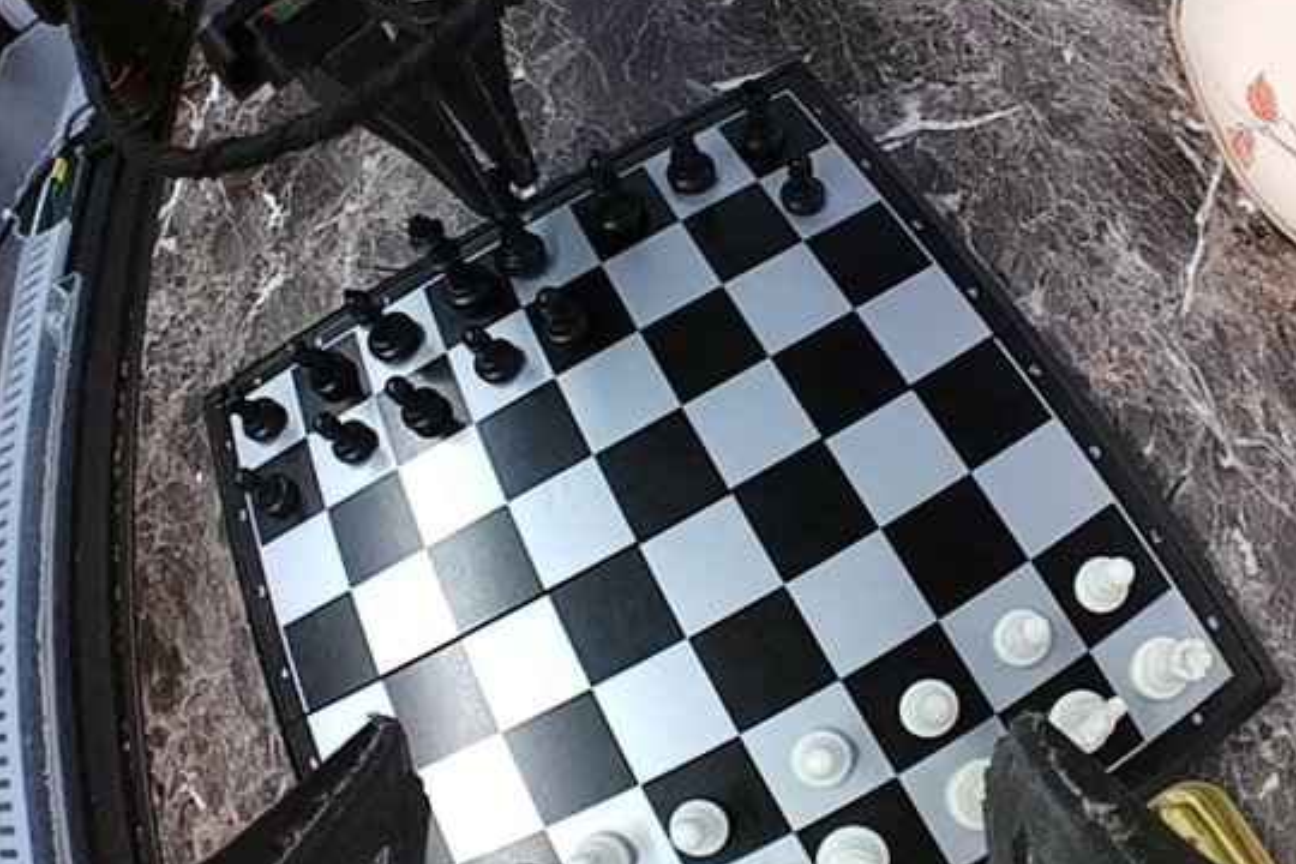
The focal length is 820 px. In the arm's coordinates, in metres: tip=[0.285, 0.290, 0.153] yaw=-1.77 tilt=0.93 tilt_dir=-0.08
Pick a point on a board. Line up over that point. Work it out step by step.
Board: pixel (750, 512)
Spot straight below the gripper: (779, 757)
Gap right in the picture ≈ -0.007 m
Gap up in the picture ≈ 0.071 m
Picture right, in the arm's axes = (cos(yaw), sin(yaw)) = (cos(-1.77), sin(-1.77)) = (-0.198, -0.980)
Picture up, in the arm's axes = (-sin(yaw), cos(yaw)) = (0.980, -0.198)
Move = gap right · picture right + gap up · picture up = -0.007 · (-0.198, -0.980) + 0.071 · (0.980, -0.198) = (0.071, -0.007) m
Goal = tip + move = (0.285, 0.290) + (0.071, -0.007) = (0.356, 0.283) m
Distance to move = √(0.071² + (-0.007)²) = 0.071 m
Already lined up (within 0.02 m)? 0.071 ≥ 0.02, so no
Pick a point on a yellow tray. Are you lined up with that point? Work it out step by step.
Yellow tray: pixel (1201, 817)
Spot straight below the gripper: (779, 757)
Gap right in the picture ≈ 0.123 m
Gap up in the picture ≈ -0.032 m
Picture right, in the arm's axes = (cos(yaw), sin(yaw)) = (cos(-1.77), sin(-1.77)) = (-0.198, -0.980)
Picture up, in the arm's axes = (-sin(yaw), cos(yaw)) = (0.980, -0.198)
Move = gap right · picture right + gap up · picture up = 0.123 · (-0.198, -0.980) + (-0.032) · (0.980, -0.198) = (-0.056, -0.114) m
Goal = tip + move = (0.285, 0.290) + (-0.056, -0.114) = (0.229, 0.176) m
Distance to move = √((-0.056)² + (-0.114)²) = 0.127 m
Lined up (within 0.02 m)? 0.127 ≥ 0.02, so no
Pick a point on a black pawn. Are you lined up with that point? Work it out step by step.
Black pawn: pixel (354, 440)
Spot straight below the gripper: (779, 757)
Gap right in the picture ≈ -0.142 m
Gap up in the picture ≈ 0.098 m
Picture right, in the arm's axes = (cos(yaw), sin(yaw)) = (cos(-1.77), sin(-1.77)) = (-0.198, -0.980)
Picture up, in the arm's axes = (-sin(yaw), cos(yaw)) = (0.980, -0.198)
Move = gap right · picture right + gap up · picture up = -0.142 · (-0.198, -0.980) + 0.098 · (0.980, -0.198) = (0.124, 0.120) m
Goal = tip + move = (0.285, 0.290) + (0.124, 0.120) = (0.409, 0.410) m
Distance to move = √(0.124² + 0.120²) = 0.173 m
Lined up (within 0.02 m)? 0.173 ≥ 0.02, so no
